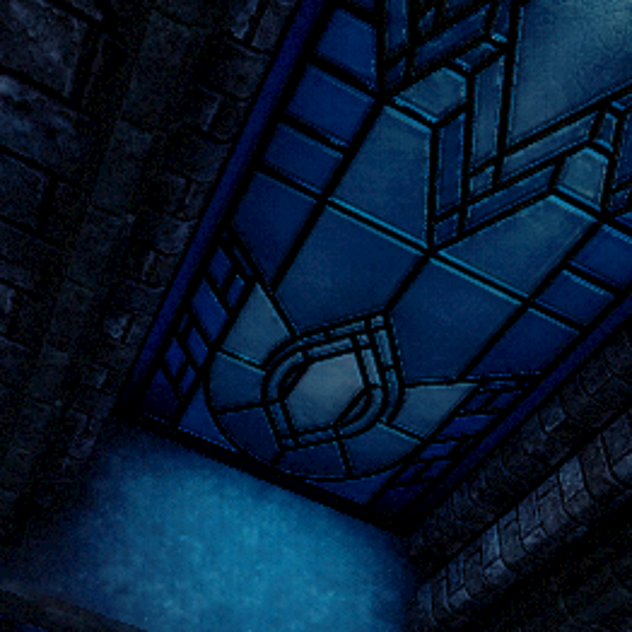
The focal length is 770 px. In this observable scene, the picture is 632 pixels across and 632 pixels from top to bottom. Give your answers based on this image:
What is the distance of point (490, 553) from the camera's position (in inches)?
103

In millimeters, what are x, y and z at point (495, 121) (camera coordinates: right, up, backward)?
(452, 477, -2220)

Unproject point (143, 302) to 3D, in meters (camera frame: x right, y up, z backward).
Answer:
(-0.45, 0.03, -2.02)

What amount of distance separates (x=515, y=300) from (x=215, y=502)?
127cm

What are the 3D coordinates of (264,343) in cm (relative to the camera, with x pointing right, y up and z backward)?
(-18, -11, -265)

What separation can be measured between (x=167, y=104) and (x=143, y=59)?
99 millimetres

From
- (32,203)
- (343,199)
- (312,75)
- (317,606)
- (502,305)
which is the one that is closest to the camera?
(32,203)

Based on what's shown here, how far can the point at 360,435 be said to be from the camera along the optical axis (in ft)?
9.39

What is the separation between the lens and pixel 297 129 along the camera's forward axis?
2.25 meters

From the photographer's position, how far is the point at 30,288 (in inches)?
82.0

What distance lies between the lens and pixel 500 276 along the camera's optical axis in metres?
2.47

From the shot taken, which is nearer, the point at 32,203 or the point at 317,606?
the point at 32,203

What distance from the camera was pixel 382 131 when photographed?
224 centimetres

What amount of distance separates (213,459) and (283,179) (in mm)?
1178

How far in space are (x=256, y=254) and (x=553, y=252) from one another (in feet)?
2.85

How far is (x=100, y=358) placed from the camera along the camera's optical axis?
2126mm

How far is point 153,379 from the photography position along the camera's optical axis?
109 inches

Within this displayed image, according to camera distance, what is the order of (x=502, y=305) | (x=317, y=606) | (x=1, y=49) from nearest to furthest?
(x=1, y=49)
(x=502, y=305)
(x=317, y=606)

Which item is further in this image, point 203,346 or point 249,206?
point 203,346

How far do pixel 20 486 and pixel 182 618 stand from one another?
2.47ft

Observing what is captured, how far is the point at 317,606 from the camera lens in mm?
2748

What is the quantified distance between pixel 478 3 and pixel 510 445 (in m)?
1.44

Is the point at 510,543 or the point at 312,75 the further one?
the point at 510,543
